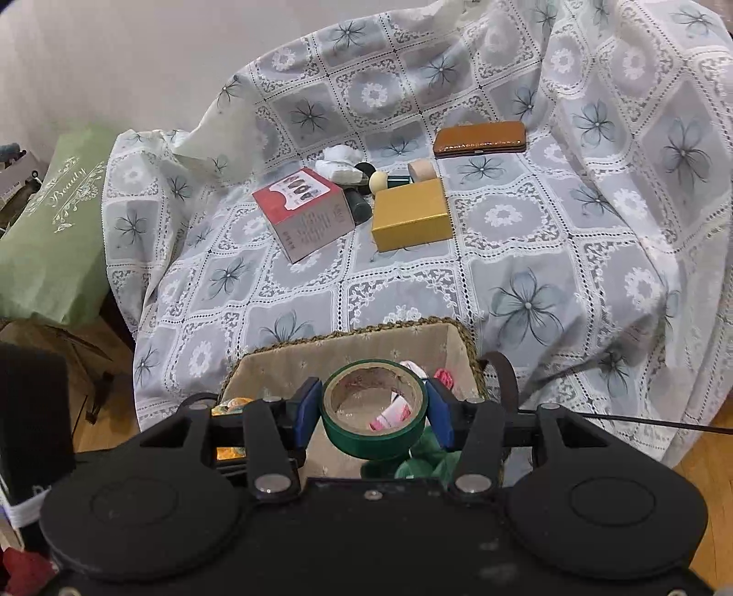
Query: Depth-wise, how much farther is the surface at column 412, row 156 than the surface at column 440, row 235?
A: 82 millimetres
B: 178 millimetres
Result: B: 178 millimetres
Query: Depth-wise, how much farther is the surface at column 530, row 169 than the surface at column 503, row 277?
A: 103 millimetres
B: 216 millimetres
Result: A: 103 millimetres
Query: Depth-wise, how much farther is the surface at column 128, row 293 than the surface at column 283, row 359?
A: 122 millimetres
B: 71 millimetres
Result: A: 122 millimetres
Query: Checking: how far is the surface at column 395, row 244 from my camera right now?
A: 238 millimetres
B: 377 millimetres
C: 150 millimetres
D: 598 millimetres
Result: B: 377 millimetres
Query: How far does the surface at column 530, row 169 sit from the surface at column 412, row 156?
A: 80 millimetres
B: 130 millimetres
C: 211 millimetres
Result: C: 211 millimetres
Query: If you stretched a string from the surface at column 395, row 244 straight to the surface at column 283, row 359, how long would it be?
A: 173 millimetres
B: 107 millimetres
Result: A: 173 millimetres
